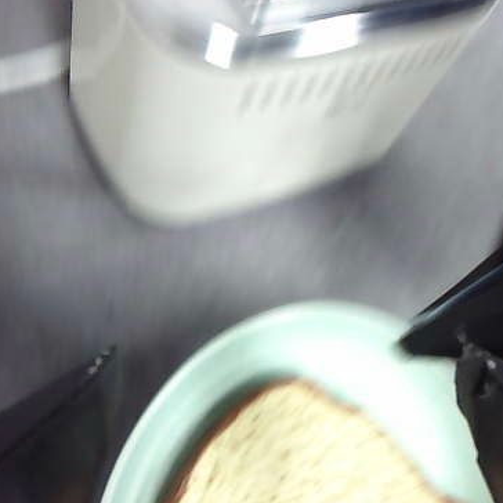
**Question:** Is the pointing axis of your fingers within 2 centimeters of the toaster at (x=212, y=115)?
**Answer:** Nope.

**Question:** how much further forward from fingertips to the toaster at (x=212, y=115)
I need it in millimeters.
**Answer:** The toaster at (x=212, y=115): 229 millimeters.

